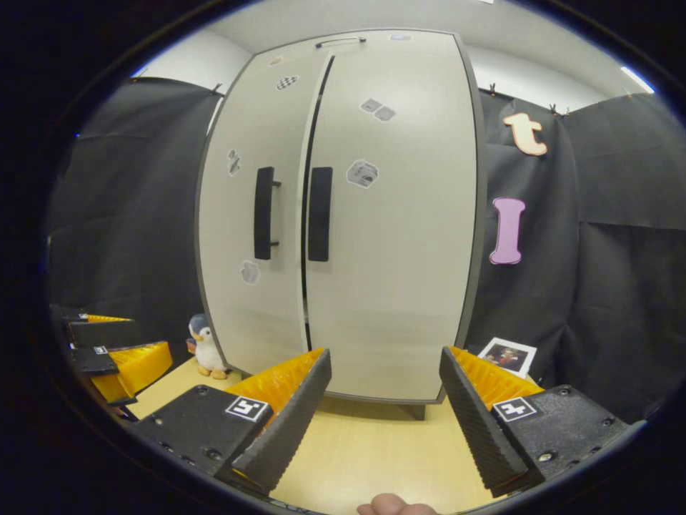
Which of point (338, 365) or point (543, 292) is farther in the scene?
point (543, 292)

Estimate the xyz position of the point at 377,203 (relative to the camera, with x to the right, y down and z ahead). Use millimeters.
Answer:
(45, -83, 301)

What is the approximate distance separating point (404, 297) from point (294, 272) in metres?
0.170

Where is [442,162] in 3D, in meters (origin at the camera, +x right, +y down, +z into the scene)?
(0.131, -0.151, 0.269)

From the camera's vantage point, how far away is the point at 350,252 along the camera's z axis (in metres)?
0.325

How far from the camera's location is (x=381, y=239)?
31.1 centimetres

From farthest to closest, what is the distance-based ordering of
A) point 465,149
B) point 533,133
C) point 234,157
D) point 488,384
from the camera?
point 533,133, point 234,157, point 465,149, point 488,384

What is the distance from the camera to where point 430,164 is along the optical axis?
0.274 metres

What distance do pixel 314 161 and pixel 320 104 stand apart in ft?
0.382

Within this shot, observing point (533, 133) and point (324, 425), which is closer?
point (324, 425)

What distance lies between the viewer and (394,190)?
0.292m

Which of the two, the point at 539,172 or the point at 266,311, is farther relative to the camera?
the point at 539,172

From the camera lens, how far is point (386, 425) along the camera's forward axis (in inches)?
15.67

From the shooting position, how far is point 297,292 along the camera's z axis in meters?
0.354

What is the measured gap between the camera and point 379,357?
0.359m

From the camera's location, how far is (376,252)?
12.47 inches

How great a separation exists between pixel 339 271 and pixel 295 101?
0.325 m

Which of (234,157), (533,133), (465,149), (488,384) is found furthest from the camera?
(533,133)

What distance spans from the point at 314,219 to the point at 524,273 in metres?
0.875

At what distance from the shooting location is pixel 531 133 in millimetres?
559

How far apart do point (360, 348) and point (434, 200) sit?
0.292 m

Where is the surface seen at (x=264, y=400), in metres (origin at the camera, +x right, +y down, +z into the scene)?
(-0.040, 0.073, 0.083)

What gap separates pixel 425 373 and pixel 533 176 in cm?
88.9
